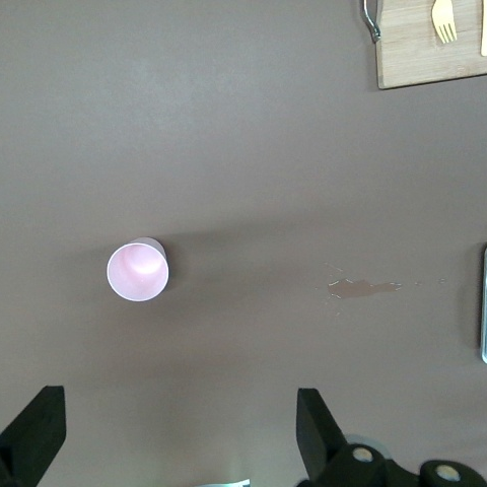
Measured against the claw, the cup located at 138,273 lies left.
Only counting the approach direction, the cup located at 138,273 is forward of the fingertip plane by 394mm.
